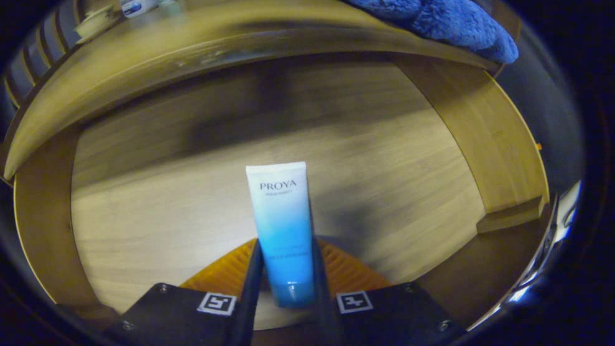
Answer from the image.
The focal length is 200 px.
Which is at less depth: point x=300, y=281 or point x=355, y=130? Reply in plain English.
Point x=300, y=281 is closer to the camera.

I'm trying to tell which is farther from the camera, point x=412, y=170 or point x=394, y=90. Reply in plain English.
Point x=394, y=90 is further.

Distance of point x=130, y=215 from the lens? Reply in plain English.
Its depth is about 13.5 cm.

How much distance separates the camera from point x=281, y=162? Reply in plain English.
The depth is 17.3 cm.

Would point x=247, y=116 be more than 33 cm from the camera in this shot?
No

